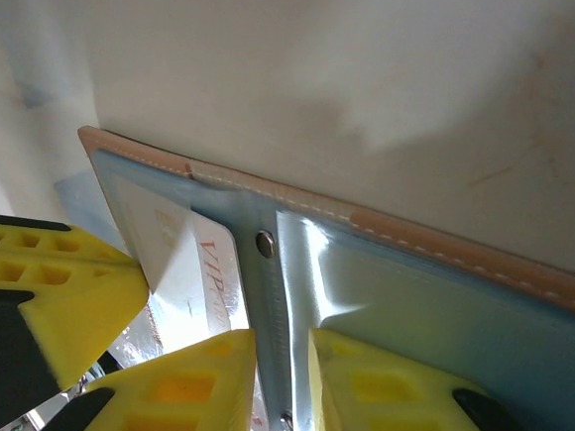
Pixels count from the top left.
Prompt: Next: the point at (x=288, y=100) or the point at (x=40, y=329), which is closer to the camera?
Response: point at (x=288, y=100)

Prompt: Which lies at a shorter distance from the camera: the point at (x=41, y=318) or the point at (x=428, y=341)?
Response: point at (x=428, y=341)

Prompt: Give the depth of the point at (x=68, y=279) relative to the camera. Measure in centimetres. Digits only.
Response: 12.3

